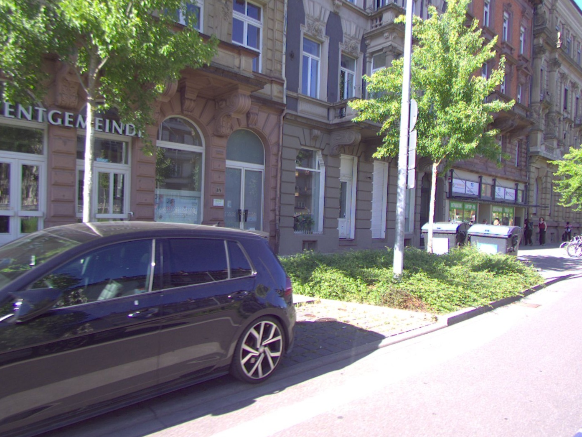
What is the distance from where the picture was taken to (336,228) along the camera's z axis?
16396mm

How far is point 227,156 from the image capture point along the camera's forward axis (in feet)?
43.5

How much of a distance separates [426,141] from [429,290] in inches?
254

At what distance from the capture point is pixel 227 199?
13.1m

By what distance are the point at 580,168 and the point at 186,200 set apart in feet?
82.6

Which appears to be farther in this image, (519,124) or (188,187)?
(519,124)

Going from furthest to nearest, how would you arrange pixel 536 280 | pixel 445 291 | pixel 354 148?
1. pixel 354 148
2. pixel 536 280
3. pixel 445 291

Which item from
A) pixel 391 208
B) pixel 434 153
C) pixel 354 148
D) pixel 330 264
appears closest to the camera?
pixel 330 264

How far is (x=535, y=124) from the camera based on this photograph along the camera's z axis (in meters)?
31.2

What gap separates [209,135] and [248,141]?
173 centimetres

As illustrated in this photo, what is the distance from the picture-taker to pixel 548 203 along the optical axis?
29.9 meters

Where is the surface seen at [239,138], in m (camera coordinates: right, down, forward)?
(-1.70, -2.51, 13.50)

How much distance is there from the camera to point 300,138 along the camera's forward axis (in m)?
15.0

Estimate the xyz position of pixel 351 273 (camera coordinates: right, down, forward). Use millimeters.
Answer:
(1174, 1029, 8227)

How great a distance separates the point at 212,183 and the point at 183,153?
2274 millimetres

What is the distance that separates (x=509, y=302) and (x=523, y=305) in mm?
385

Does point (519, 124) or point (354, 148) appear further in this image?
point (519, 124)

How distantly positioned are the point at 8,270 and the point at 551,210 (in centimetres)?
3839

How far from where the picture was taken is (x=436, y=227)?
1435 centimetres

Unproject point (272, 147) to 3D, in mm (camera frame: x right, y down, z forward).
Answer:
(-653, -2311, 14077)

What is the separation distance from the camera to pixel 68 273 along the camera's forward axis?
3.97 meters

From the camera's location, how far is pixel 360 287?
7.86 metres

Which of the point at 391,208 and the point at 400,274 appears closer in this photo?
the point at 400,274
